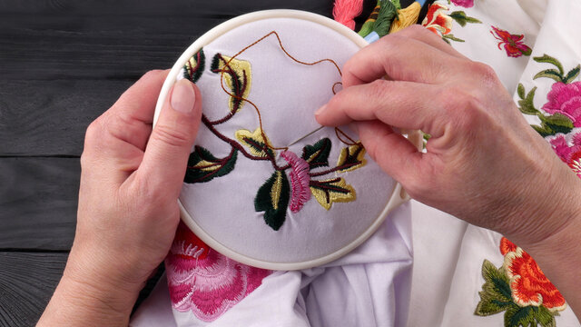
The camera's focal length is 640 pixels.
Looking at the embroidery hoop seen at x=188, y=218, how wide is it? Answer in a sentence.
The width of the embroidery hoop seen at x=188, y=218 is 165 millimetres.

